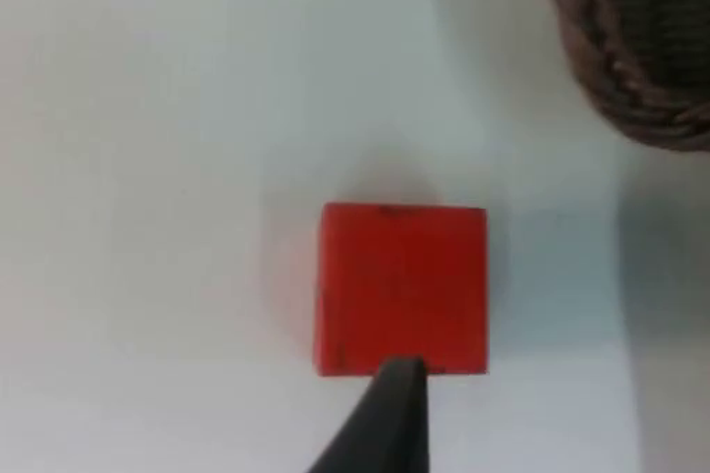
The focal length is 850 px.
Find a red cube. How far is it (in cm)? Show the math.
Location: (404, 292)
Endpoints: (318, 289), (486, 289)
Apparent span = 486 − 318 = 168 px
Physical span ≈ 4.9 cm
Depth = focal length × physical span / apparent span = 850 × 4.9 / 168 = 24.8 cm
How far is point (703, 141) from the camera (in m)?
0.249
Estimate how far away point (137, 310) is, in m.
0.275
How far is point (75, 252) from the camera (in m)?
0.275
